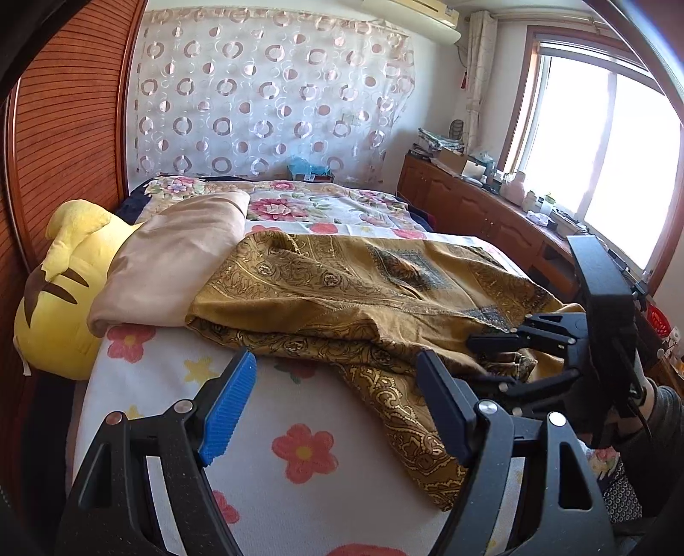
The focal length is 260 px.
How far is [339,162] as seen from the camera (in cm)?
201.6

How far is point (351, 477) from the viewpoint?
14.2 cm

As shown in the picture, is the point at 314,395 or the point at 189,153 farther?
the point at 189,153

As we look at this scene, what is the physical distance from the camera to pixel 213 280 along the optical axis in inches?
9.08

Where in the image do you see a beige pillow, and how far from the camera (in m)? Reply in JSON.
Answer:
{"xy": [171, 261], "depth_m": 0.235}

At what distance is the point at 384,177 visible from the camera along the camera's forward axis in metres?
2.23

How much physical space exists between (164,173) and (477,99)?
2.62m

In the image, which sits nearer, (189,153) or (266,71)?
(266,71)

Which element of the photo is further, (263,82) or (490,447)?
(263,82)

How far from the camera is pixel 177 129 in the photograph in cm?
144.3

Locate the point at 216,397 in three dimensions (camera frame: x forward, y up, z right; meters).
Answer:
(0.078, -0.037, -0.040)

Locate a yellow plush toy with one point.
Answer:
(64, 291)

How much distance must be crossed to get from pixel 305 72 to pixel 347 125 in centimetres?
57.1

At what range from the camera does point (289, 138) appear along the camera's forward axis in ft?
5.87

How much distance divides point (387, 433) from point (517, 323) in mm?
266

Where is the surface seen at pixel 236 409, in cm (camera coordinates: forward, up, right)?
(8.6, -4.5, -3.6)

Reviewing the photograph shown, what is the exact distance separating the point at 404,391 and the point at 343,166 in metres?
2.17

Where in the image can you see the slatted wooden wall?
(64,128)

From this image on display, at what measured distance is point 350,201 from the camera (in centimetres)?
133.8

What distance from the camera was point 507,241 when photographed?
4.371ft
